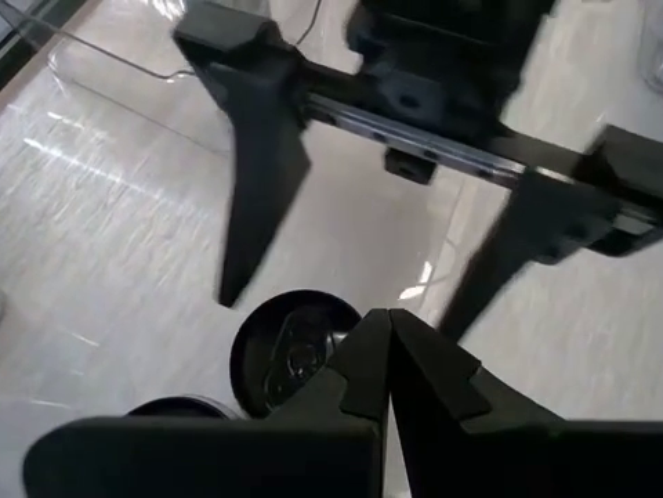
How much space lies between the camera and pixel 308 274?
337 millimetres

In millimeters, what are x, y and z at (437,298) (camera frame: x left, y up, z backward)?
(-79, -36, -330)

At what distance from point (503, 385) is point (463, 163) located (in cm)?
10.3

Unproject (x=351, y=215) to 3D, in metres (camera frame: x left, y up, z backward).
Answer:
(-0.016, 0.027, -0.357)

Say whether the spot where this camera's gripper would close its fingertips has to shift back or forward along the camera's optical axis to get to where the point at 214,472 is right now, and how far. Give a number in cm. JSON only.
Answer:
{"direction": "back", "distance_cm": 7.3}

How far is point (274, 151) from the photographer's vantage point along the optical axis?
0.153 meters

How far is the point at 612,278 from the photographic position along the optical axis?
337 mm

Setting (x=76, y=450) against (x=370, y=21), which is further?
(x=370, y=21)

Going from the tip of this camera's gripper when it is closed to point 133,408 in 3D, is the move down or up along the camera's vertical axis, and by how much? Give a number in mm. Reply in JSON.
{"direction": "down", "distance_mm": 85}

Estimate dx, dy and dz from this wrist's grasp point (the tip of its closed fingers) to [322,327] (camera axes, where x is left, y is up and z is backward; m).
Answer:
(0.018, -0.008, -0.053)

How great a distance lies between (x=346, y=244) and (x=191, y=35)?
21.5cm

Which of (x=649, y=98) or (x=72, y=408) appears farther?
(x=649, y=98)

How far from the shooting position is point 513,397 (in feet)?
0.206

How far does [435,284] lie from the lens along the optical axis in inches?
13.18

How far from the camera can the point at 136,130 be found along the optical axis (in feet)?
1.276

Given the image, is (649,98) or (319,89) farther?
(649,98)

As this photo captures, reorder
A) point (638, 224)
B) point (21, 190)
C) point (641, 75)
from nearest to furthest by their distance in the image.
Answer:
point (638, 224) → point (21, 190) → point (641, 75)

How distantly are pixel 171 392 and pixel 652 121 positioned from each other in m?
0.467

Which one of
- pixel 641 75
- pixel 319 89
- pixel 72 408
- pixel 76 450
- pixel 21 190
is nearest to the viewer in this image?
pixel 76 450

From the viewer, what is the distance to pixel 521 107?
1.316 ft

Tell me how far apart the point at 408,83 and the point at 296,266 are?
21.2cm

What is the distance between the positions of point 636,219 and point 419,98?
0.079 metres

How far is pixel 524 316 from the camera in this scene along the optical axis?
0.325 metres

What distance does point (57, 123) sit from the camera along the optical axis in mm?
391

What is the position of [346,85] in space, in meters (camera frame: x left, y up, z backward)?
(-0.005, 0.057, -0.157)

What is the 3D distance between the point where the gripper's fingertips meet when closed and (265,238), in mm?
71

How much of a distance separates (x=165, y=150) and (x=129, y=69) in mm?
98
